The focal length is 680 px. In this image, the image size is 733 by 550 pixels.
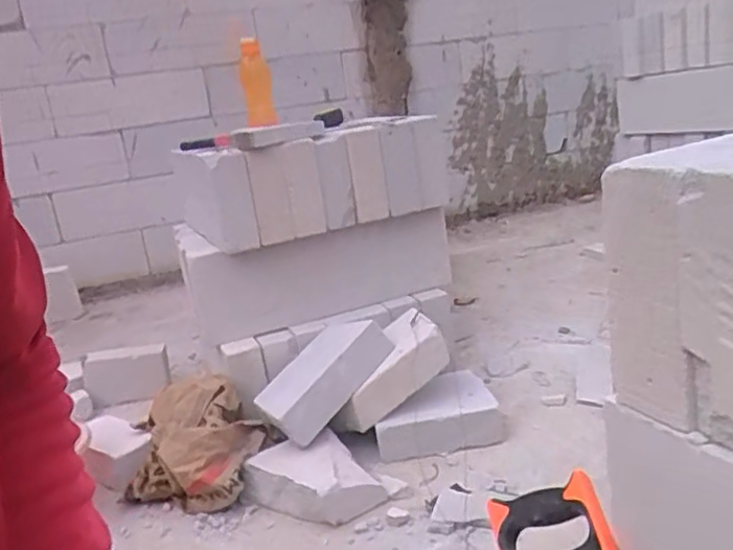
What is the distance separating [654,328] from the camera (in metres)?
0.525

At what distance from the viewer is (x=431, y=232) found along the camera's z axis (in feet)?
5.171

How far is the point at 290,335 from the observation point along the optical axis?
1.463m

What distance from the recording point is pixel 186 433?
1.160 metres

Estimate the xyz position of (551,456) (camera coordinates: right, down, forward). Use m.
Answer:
(0.338, 0.332, 1.236)

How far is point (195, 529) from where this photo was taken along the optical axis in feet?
3.753

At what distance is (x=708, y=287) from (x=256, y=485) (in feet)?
2.963

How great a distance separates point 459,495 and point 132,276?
200.4 centimetres

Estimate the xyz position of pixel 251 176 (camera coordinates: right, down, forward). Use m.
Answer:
(-0.230, -0.198, 1.353)

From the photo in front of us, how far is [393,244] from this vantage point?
1.557 m

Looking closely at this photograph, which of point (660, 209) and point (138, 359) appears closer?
point (660, 209)

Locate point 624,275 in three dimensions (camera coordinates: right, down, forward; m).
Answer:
(0.209, 0.000, 0.546)

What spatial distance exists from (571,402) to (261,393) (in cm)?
63.7

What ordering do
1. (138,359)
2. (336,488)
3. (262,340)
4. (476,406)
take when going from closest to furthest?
1. (336,488)
2. (476,406)
3. (262,340)
4. (138,359)

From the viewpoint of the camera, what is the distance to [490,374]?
156.9 centimetres

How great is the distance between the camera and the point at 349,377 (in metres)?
1.232

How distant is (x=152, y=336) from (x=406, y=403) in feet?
3.889

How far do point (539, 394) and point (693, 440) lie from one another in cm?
97.4

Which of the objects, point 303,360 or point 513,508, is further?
point 303,360

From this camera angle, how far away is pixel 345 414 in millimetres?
1285

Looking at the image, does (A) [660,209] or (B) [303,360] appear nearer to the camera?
(A) [660,209]

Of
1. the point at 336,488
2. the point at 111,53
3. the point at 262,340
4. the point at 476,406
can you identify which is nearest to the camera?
the point at 336,488

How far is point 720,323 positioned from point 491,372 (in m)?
1.166
